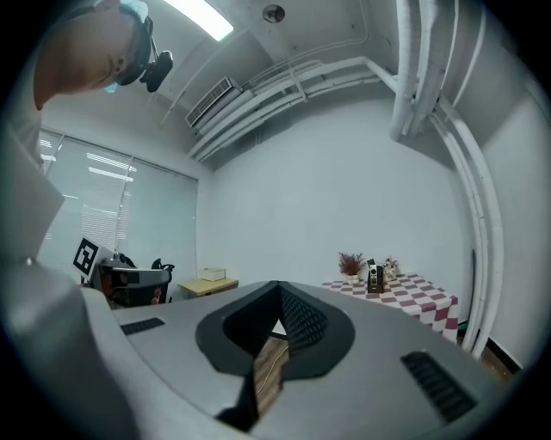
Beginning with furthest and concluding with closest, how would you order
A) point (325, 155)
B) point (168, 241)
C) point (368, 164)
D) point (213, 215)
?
point (213, 215)
point (168, 241)
point (325, 155)
point (368, 164)

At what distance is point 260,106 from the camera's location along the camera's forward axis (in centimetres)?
132.4

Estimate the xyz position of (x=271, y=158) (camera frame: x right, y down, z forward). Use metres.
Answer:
(-0.076, -0.774, 1.581)

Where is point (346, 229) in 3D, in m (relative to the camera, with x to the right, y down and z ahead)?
(0.609, 0.098, 1.070)

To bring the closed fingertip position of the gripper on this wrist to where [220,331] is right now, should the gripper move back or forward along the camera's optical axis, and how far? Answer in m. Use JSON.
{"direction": "back", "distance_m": 0.069}

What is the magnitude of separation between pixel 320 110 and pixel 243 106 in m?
0.955

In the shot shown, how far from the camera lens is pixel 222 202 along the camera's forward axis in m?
1.942

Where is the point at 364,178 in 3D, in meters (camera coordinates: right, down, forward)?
(0.796, -0.371, 1.036)

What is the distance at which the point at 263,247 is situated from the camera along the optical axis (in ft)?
4.800

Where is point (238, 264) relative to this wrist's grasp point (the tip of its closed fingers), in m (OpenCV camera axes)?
(-0.513, 0.548, 1.518)

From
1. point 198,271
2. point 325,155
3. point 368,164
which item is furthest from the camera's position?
point 198,271

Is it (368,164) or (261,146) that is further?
(261,146)

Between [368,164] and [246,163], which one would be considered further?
[246,163]

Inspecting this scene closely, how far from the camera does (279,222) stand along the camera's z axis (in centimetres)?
140.4

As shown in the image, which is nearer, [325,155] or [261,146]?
[325,155]

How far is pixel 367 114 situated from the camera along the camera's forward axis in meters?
1.040

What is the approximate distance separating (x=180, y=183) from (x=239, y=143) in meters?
1.139

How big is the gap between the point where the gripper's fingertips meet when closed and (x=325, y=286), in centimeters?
109.5

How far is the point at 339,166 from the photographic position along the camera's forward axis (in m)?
1.160

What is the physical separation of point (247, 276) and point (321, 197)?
126.4 centimetres

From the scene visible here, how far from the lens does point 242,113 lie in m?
1.311

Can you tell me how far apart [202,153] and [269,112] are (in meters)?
1.237

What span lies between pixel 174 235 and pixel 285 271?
1.544 metres

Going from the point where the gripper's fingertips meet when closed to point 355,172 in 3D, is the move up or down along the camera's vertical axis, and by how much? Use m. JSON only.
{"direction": "up", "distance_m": 0.491}

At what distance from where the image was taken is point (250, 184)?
5.540 feet

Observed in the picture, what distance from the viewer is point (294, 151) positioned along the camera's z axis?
1.433 meters

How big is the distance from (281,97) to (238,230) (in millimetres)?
1748
